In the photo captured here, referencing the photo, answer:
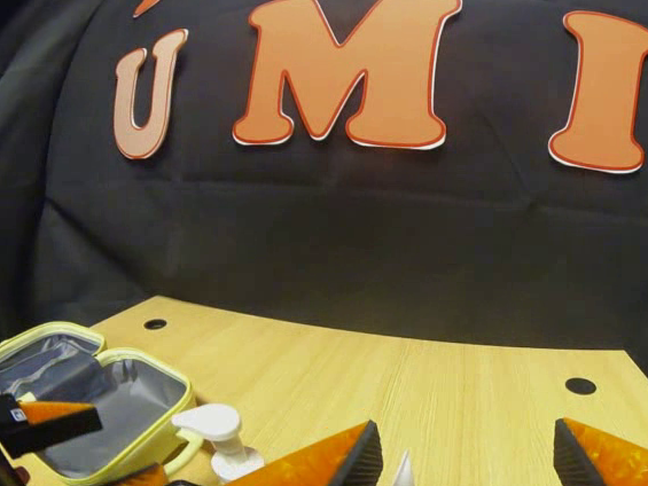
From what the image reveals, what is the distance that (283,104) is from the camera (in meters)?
0.559

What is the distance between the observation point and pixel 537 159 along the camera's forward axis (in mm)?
464

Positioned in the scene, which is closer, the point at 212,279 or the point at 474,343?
the point at 474,343

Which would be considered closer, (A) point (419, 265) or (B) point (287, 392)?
(B) point (287, 392)

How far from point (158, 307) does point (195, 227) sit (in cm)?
27.3

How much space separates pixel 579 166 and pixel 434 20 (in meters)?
0.341

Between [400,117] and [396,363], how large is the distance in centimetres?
45.2

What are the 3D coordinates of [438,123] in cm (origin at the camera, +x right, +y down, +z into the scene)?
(15.5, -20.1, 49.2)

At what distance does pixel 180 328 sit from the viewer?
737mm

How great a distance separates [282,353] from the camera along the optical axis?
25.21 inches

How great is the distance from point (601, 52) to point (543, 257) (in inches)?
15.80

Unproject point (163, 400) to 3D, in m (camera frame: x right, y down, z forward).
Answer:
(-0.253, 0.236, 0.449)

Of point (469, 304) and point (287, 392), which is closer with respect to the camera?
point (287, 392)

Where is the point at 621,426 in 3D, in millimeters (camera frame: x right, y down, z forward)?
(385, 299, 322)

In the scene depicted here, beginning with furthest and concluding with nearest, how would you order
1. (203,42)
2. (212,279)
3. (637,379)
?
(212,279), (203,42), (637,379)

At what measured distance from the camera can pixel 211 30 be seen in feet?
1.876

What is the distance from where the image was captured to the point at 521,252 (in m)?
0.528

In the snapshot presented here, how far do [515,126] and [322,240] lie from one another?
376 mm

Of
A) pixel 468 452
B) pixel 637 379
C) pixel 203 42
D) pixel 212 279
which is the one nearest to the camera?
pixel 468 452

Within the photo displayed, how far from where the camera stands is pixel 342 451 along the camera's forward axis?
4.80 inches

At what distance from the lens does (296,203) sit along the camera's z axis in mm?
626

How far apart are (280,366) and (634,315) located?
26.20 inches

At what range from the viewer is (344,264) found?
2.110 feet
